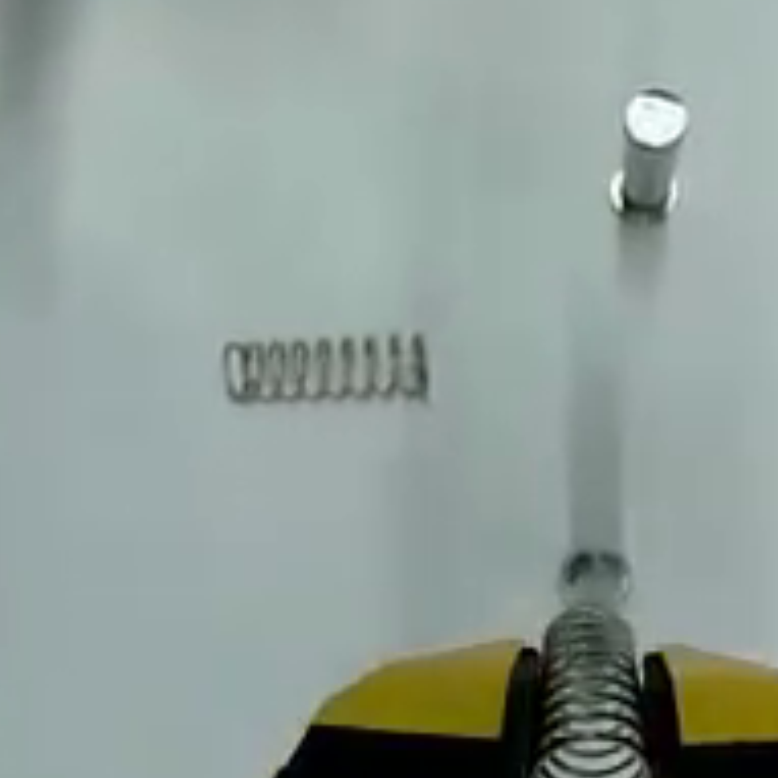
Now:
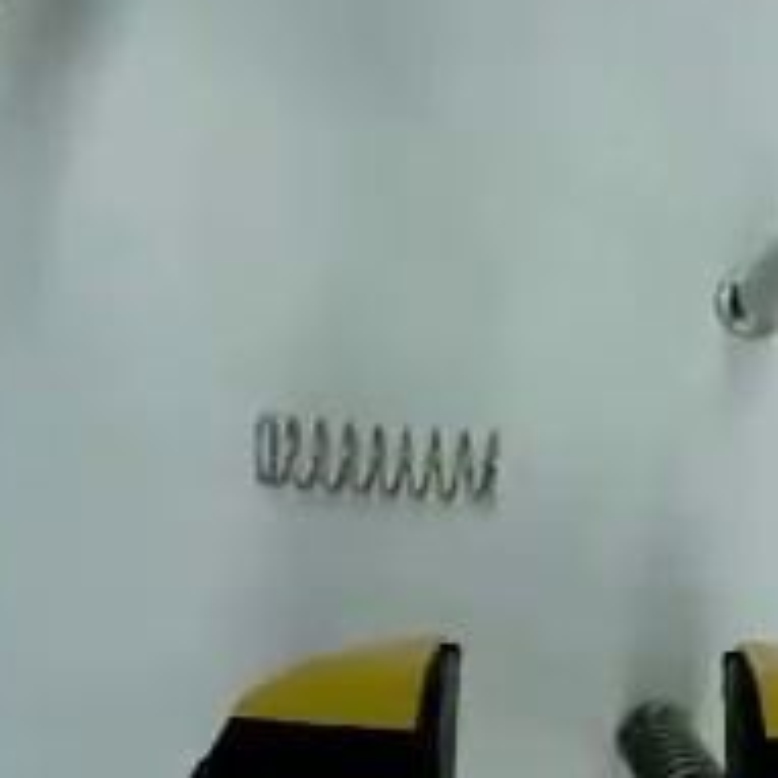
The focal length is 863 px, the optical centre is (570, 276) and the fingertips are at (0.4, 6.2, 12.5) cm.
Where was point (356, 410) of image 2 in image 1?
[305, 329]
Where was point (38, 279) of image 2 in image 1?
[45, 262]
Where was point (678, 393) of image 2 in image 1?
[581, 279]
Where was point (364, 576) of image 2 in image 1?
[326, 476]
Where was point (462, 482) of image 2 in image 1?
[397, 382]
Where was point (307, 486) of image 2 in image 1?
[271, 401]
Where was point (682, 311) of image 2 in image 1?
[580, 206]
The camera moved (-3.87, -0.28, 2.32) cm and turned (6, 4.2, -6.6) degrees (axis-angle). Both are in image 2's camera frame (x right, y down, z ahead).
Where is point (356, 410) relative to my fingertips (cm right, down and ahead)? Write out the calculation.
In image 1: (305, 329)
Lens distortion: small
With the camera's turn undone = (305, 329) rotated by (-6, -4.2, 6.6) degrees = (221, 387)
Disparity in x = 221 − 356 = -135 px
Pixels from centre = 221 − 570 = -349 px
Depth = (focal length × move right − pixels from centre × move ahead) ÷ disparity = (863 × (-3.87) − (-349) × 2.32) ÷ (-135) = (-3339.81 − (-809.68)) ÷ (-135) = -2530.13 ÷ (-135) = 18.7 cm
Right of the camera ≈ -4.8 cm
Down from the camera ≈ 3.0 cm
Offset = (right, down, depth) − fingertips = (-4.8, 3.0, 18.7) − (0.4, 6.2, 12.5) = (-5.2, -3.2, 6.2) cm
Would the fingertips close on that exact spot? no
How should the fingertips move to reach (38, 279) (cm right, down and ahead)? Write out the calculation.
In image 1: (45, 262)
Lens distortion: too large to triangulate
Depth by eye ≈ 18.7 cm
Right of the camera ≈ -13.3 cm
Down from the camera ≈ 0.1 cm
Offset = (right, down, depth) − fingertips = (-13.3, 0.1, 18.7) − (0.4, 6.2, 12.5) = (-13.7, -6.1, 6.2) cm
Would the fingertips close on that exact spot? no
